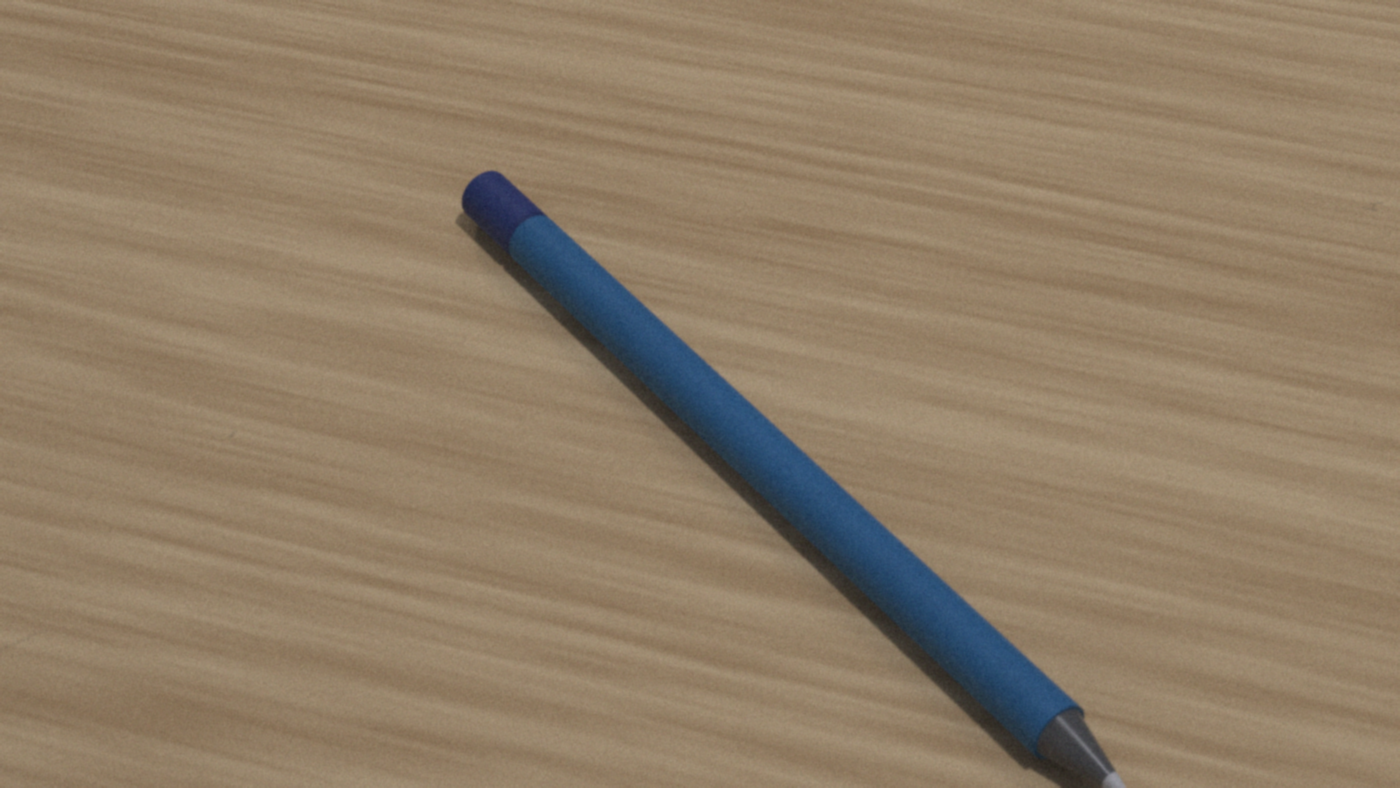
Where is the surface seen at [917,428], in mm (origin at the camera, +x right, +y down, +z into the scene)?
(29, 5, 351)

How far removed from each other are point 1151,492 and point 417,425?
0.319ft

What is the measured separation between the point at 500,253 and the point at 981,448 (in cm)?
7.8

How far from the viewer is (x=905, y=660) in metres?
0.321

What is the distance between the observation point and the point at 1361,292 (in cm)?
36.8

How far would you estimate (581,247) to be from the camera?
1.215 feet

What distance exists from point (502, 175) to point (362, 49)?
0.049 meters

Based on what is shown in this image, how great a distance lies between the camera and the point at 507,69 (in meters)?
0.413

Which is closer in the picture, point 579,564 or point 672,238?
point 579,564

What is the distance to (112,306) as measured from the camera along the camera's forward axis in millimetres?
373

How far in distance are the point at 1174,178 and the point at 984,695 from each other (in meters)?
0.109

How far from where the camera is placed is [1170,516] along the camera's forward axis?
0.338 meters

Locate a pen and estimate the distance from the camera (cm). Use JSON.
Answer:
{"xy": [794, 485], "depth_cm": 33.3}

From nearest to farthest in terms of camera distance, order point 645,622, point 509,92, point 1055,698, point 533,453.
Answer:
point 1055,698
point 645,622
point 533,453
point 509,92

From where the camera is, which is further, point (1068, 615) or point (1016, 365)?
point (1016, 365)

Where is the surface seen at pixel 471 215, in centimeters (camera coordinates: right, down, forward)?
(-3.3, -2.6, 38.1)

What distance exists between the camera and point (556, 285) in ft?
1.201

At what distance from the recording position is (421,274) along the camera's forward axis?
1.236ft
